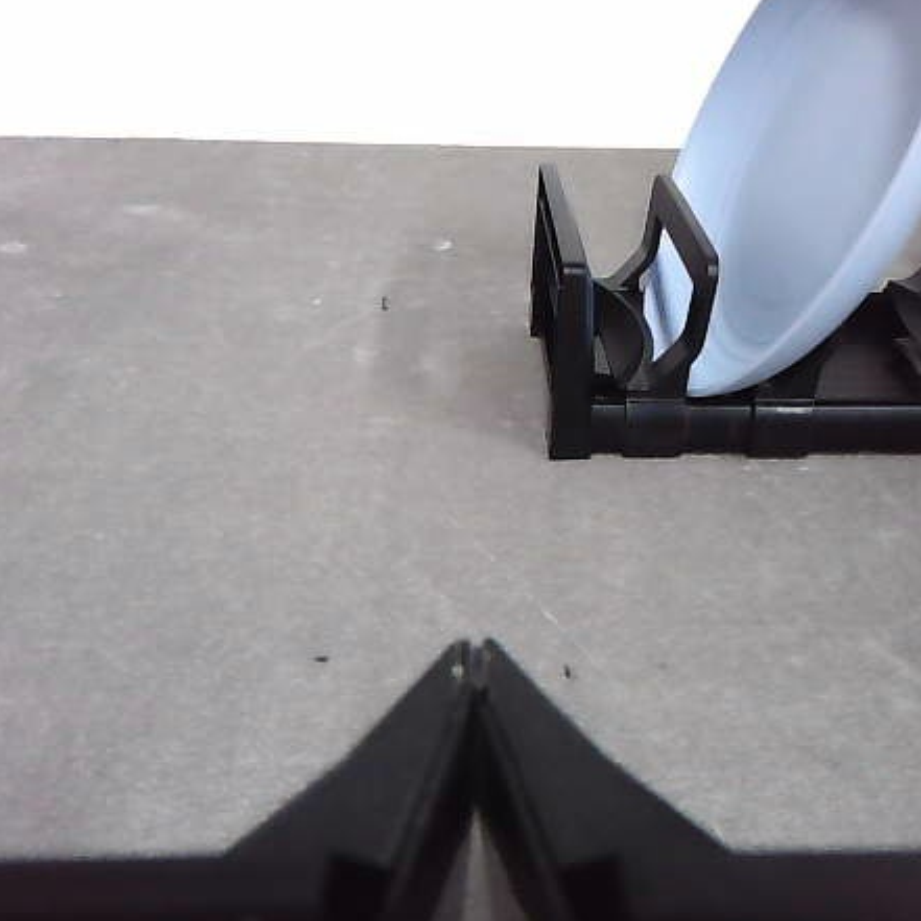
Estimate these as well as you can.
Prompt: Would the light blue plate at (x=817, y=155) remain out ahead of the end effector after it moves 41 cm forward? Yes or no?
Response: no

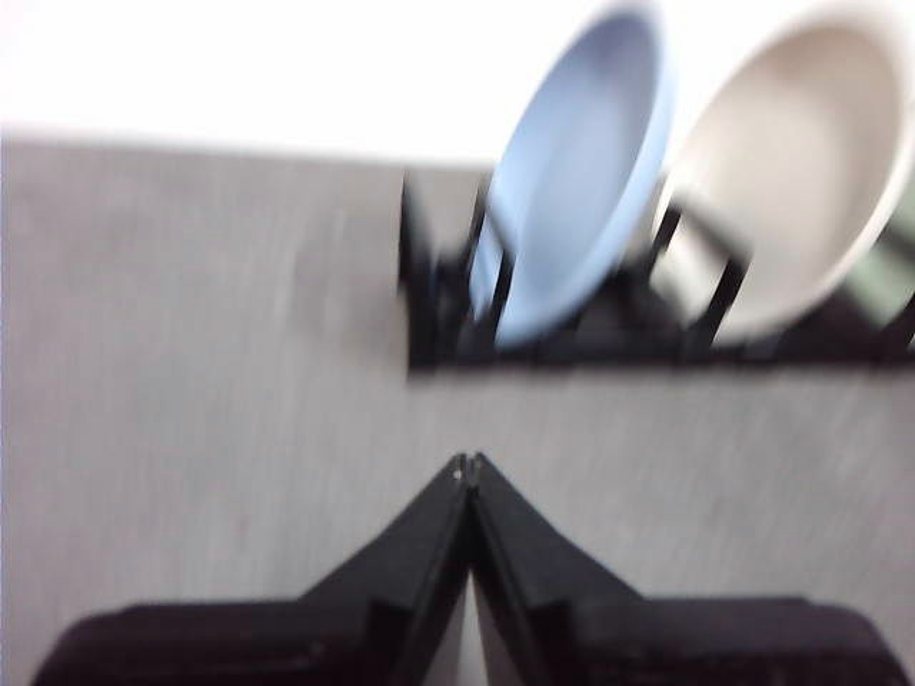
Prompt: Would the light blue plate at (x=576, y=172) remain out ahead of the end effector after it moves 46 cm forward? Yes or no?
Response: no

